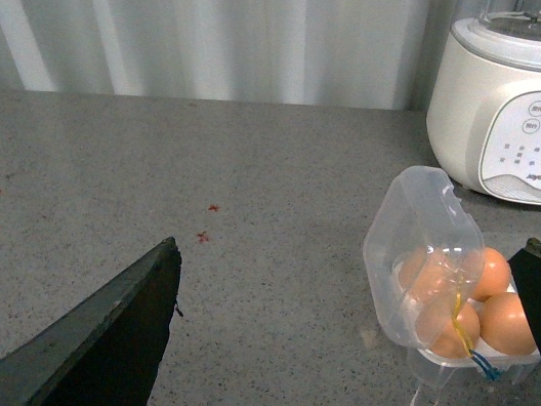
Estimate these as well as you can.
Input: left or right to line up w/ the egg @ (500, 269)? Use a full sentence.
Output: Relative to the end effector, the egg @ (500, 269) falls on the right.
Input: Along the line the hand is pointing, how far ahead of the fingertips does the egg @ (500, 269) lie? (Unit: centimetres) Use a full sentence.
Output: Depth-wise, along the approach, the egg @ (500, 269) lies in front of the fingers by 15.7 centimetres.
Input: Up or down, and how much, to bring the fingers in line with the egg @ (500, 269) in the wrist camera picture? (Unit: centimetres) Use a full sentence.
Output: From the hand camera's perspective, the egg @ (500, 269) is offset from the gripper centerline by 15.8 centimetres down.
